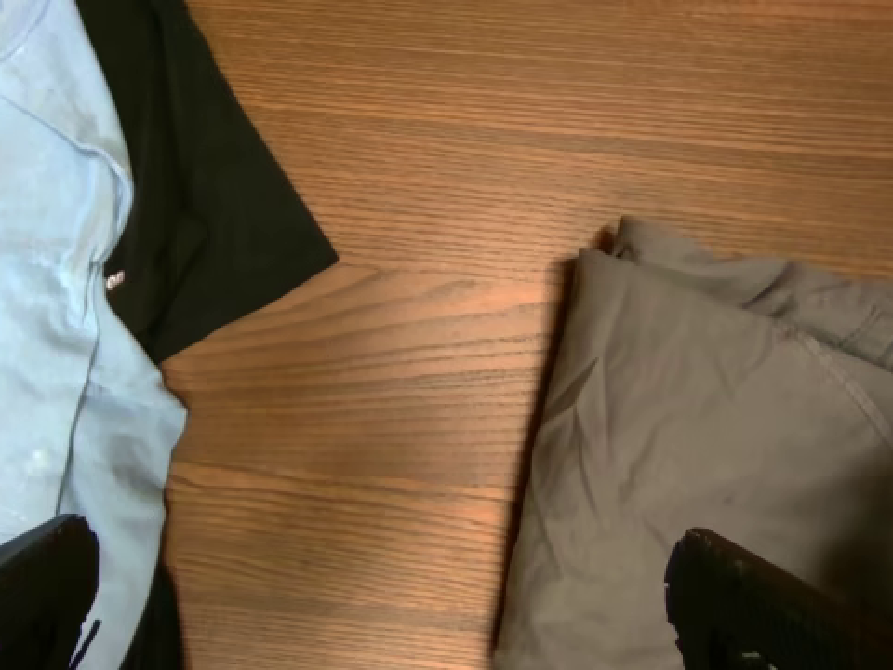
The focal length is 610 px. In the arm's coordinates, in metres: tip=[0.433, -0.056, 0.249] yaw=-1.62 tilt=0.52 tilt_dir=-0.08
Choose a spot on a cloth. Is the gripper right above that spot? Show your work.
Cloth: at (763, 417)
Going straight down, the gripper lands at: (377, 420)
Error right in the image ~ 0.205 m
Error up in the image ~ 0.005 m
Image right, in the arm's axes = (cos(yaw), sin(yaw)) = (cos(-1.62), sin(-1.62)) = (-0.049, -0.999)
Image up, in the arm's axes = (-sin(yaw), cos(yaw)) = (0.999, -0.049)
Move = error right * image right + error up * image up = 0.205 * (-0.049, -0.999) + 0.005 * (0.999, -0.049) = (-0.005, -0.205) m
Target = tip + move = (0.433, -0.056) + (-0.005, -0.205) = (0.428, -0.261) m
Distance to move = sqrt((-0.005)**2 + (-0.205)**2) = 0.205 m
Lined up (within 0.02 m)? 0.205 >= 0.02, so no
